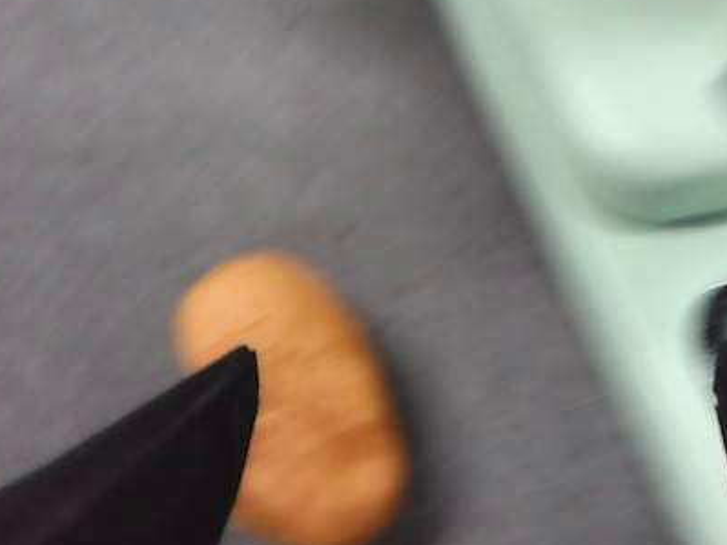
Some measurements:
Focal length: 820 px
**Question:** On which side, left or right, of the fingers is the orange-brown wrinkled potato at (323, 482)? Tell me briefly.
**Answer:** That's left.

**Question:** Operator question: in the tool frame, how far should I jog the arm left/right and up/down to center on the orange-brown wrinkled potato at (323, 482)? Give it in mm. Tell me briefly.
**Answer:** The gripper should go 47 mm left and 92 mm down.

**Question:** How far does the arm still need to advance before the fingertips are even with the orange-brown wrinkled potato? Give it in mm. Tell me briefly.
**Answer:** About 80 mm.

